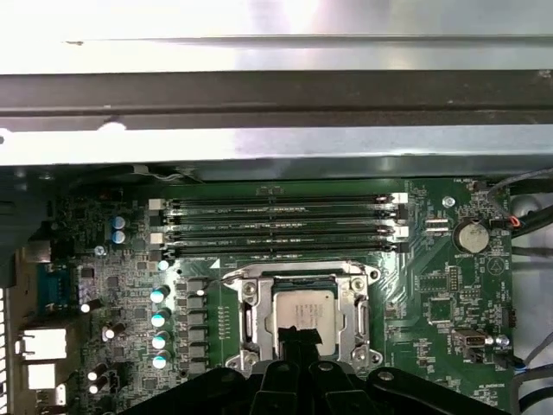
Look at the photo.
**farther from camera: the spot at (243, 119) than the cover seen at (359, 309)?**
no

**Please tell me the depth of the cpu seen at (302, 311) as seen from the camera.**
around 21.5 cm

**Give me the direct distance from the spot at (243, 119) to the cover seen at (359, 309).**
around 17.8 cm

